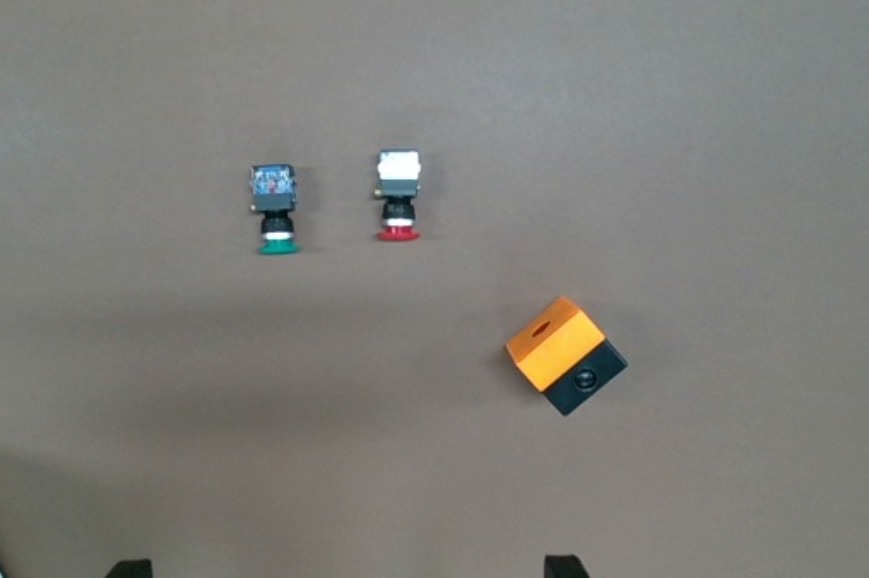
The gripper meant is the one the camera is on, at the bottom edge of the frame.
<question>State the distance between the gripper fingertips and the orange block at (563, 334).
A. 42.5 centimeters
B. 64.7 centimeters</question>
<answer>A.</answer>
